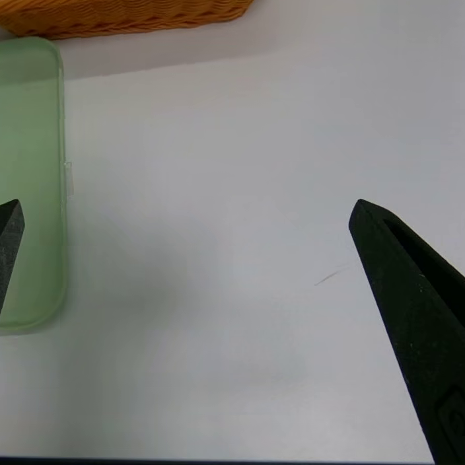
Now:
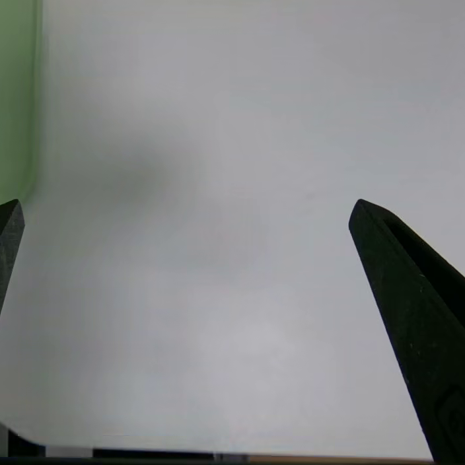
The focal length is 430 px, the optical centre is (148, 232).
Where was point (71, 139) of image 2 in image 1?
[95, 254]
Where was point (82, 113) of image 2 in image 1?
[105, 231]
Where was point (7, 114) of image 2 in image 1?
[38, 239]
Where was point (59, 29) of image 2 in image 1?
[80, 164]
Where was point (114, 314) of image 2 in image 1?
[151, 423]
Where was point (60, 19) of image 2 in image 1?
[80, 156]
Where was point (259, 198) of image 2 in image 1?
[279, 289]
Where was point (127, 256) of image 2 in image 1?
[158, 361]
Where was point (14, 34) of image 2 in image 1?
[42, 172]
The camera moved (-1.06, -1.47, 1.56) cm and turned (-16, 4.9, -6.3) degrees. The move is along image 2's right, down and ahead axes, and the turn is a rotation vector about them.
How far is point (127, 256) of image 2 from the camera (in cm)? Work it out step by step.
Match in image 1: (158, 361)
Lens distortion: small
Without the rotation = (158, 361) rotated by (16, -4.9, 6.3) degrees = (114, 236)
Disparity in y = 236 - 256 = -20 px
Pixels from centre = 236 - 232 = 4 px
Depth = (focal length * move down - pixels from centre * move ahead) / disparity = (430 * (-1.47) - 4 * 1.56) / (-20) = (-632.1 - 6.24) / (-20) = -638.34 / (-20) = 31.9 cm
